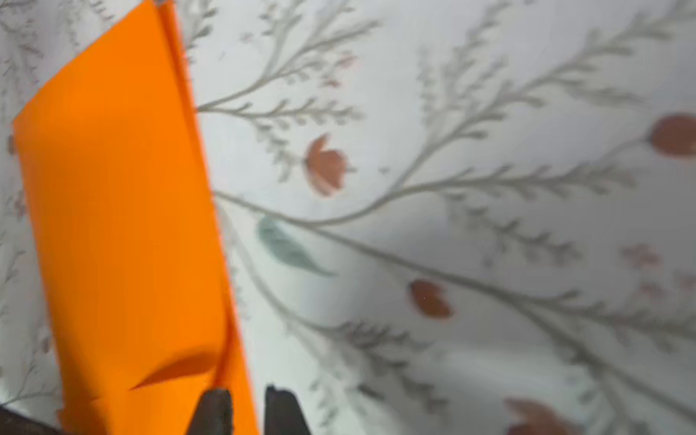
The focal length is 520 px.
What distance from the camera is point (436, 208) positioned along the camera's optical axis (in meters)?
0.098

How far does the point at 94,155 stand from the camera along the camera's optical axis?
163 mm

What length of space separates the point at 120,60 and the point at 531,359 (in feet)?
0.433

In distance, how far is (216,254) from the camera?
0.133 metres

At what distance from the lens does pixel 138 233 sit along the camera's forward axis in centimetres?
15.2

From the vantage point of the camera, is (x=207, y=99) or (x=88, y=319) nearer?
(x=207, y=99)

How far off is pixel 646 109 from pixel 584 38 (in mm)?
12

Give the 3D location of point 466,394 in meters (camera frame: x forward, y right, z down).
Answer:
(0.099, 0.019, 0.027)

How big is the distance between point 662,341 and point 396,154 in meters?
0.045

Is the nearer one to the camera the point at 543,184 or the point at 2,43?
the point at 543,184

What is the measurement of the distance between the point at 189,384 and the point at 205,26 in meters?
0.089

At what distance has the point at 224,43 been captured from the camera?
12.5 cm

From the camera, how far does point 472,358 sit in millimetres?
98

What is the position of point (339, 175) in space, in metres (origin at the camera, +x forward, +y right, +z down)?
(0.109, -0.002, -0.009)

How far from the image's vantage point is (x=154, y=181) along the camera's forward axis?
14.6cm

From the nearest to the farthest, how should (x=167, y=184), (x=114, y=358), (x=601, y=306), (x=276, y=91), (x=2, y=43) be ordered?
(x=601, y=306) → (x=276, y=91) → (x=167, y=184) → (x=114, y=358) → (x=2, y=43)

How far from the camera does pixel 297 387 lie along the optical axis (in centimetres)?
12.1

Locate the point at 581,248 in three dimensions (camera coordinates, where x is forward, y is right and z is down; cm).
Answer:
(8.6, 3.3, 0.3)

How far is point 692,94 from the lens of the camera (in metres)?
0.076

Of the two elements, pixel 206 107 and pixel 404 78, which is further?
pixel 206 107

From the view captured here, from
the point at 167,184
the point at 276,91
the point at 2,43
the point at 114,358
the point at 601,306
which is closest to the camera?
the point at 601,306

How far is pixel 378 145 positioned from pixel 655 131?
4.3cm

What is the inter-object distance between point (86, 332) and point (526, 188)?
0.150m
